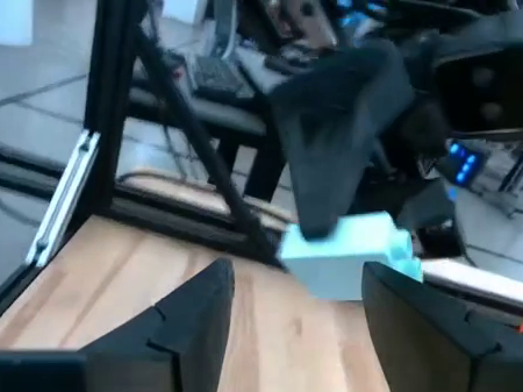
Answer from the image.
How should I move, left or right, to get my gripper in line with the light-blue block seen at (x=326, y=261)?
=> Right
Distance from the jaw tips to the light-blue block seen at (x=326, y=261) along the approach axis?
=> About 1.7 cm
